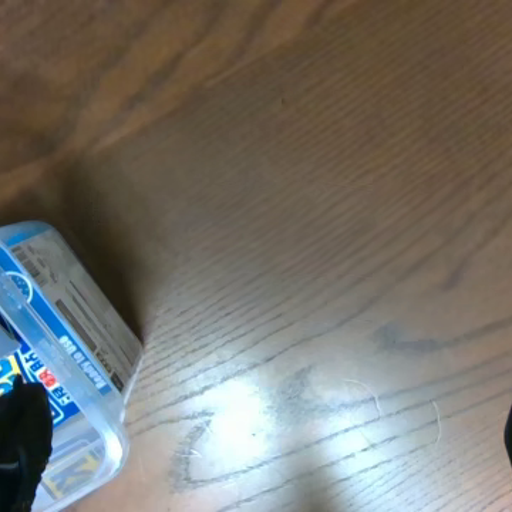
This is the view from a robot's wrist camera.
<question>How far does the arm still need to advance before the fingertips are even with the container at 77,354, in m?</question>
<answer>The container at 77,354: 0.104 m.</answer>
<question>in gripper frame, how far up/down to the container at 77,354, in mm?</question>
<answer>Move the gripper 61 mm down.</answer>
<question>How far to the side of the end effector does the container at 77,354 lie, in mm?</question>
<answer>Around 94 mm to the left.</answer>
